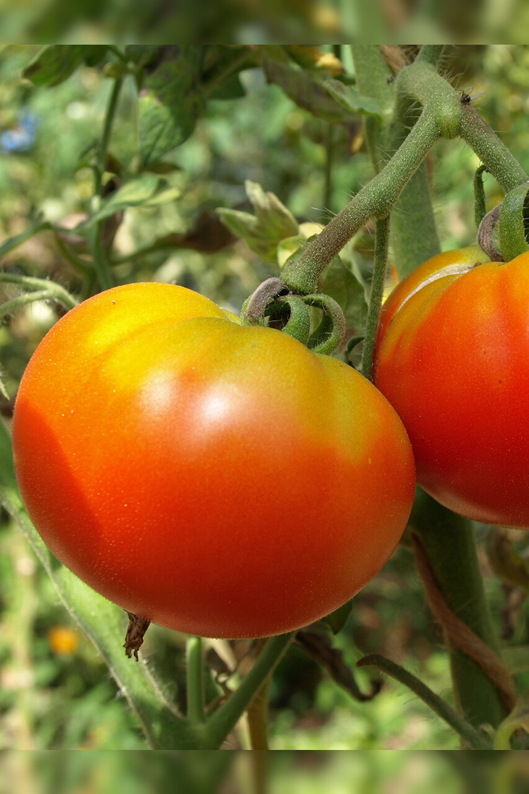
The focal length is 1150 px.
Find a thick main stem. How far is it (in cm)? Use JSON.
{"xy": [363, 207], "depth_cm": 24.0}
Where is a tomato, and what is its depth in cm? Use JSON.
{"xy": [206, 464], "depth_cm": 21.8}
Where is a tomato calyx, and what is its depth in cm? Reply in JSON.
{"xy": [296, 315], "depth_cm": 24.1}
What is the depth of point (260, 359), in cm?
22.7
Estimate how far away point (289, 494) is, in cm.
22.0
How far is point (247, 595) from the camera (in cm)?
22.2
